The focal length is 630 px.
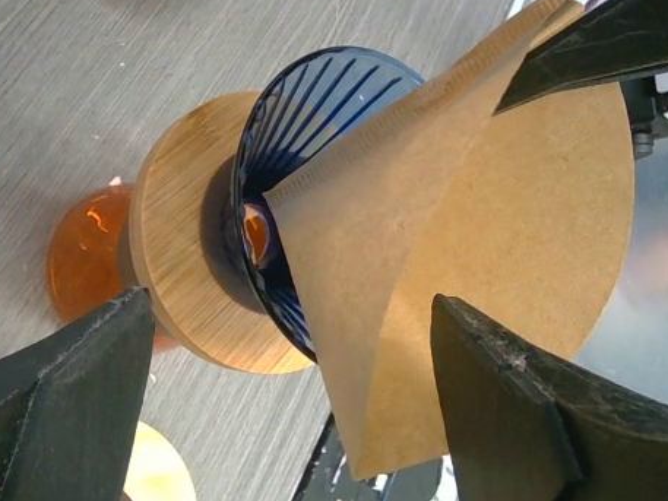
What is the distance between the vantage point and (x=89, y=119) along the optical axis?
0.325 meters

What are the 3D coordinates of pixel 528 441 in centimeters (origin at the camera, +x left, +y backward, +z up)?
(-2.6, -8.7, -2.6)

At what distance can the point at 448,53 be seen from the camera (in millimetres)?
515

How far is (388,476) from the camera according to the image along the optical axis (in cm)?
43.4

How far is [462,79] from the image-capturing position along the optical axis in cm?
16.0

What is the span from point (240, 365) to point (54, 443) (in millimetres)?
121

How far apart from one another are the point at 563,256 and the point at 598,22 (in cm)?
6.4

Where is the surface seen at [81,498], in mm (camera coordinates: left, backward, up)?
(41, -101, -40)

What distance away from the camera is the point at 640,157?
447 mm

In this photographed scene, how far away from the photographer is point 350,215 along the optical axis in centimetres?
16.1

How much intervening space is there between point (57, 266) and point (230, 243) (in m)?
0.139

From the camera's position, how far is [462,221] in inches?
6.62

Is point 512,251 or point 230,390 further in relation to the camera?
point 230,390

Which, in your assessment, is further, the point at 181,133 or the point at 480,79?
the point at 181,133

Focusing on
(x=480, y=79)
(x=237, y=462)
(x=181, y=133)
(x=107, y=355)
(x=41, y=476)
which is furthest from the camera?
(x=237, y=462)

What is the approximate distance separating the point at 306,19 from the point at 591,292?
0.317 meters

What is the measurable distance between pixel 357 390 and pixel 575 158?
0.282 feet

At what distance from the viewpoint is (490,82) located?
0.491 feet

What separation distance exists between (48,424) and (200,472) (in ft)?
0.928

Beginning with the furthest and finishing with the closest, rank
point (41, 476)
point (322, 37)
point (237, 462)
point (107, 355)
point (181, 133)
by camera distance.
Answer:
point (322, 37) → point (237, 462) → point (181, 133) → point (107, 355) → point (41, 476)

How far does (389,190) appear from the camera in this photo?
0.155 m

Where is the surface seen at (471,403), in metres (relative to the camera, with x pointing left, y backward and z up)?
(-0.024, -0.114, -0.027)

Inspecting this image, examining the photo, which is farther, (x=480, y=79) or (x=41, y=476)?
(x=480, y=79)
